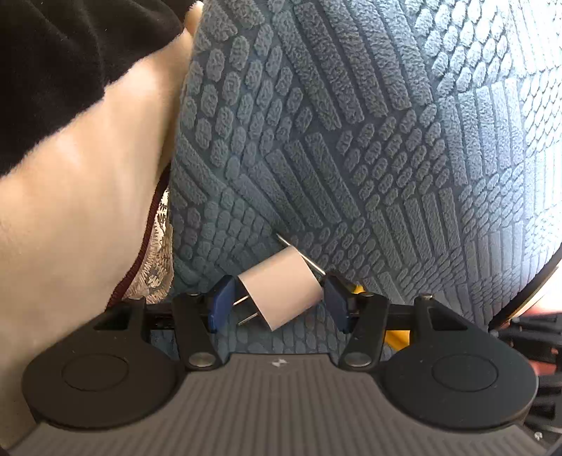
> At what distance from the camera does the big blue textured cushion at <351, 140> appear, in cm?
15.2 cm
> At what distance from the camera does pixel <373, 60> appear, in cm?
12.0 cm
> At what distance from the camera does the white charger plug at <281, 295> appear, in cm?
13.8 cm
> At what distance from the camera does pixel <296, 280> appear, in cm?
14.1 cm
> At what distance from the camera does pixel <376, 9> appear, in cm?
10.0 cm
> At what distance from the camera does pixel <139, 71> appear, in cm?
10.3 cm
